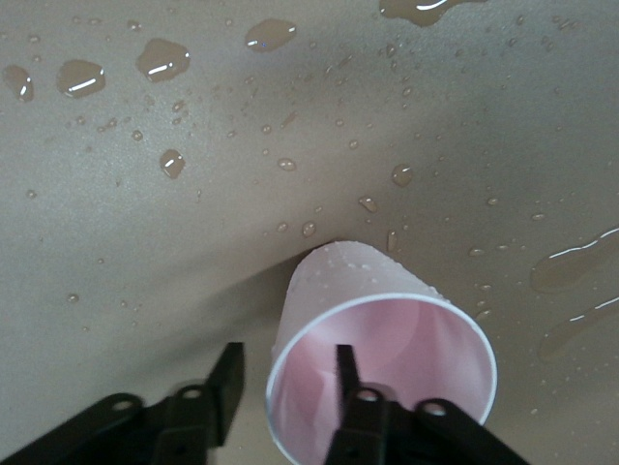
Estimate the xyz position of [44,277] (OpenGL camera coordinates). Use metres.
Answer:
(-0.135, -0.021, -0.187)

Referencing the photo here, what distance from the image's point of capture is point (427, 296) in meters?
0.113

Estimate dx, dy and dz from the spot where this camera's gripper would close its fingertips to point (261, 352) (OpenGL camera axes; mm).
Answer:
(-18, -3, -47)

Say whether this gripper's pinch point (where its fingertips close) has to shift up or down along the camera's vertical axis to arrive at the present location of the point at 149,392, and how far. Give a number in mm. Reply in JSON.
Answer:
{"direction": "down", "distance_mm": 27}

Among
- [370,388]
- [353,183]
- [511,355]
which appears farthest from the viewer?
[511,355]

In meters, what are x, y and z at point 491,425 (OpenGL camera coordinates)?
(0.118, -0.124, -0.244)

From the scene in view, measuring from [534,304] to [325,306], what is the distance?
6.41 inches

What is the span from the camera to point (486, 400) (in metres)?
0.125

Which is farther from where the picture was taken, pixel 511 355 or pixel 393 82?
pixel 511 355

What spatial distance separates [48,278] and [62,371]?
0.183 feet

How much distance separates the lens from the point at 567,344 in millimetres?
229

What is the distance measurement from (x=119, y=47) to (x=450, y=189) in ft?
0.544

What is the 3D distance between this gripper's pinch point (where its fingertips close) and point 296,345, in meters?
0.023

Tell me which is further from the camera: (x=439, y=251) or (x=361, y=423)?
(x=439, y=251)

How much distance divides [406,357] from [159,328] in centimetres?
13.0

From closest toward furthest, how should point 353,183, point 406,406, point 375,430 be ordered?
point 375,430, point 406,406, point 353,183

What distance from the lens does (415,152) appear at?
0.603 ft

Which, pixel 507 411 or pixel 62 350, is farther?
pixel 507 411

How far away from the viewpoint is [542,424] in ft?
0.813

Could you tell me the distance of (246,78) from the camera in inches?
6.56

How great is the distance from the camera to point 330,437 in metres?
0.142

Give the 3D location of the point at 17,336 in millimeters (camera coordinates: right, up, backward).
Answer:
(-155, -53, -196)

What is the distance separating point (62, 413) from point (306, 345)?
0.148 meters

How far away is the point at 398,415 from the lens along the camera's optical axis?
0.377ft

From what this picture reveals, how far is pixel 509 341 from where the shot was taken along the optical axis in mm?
224

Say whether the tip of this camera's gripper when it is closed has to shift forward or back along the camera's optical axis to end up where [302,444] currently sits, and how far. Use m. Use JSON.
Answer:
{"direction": "back", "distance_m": 0.033}

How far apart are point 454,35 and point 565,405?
0.239m
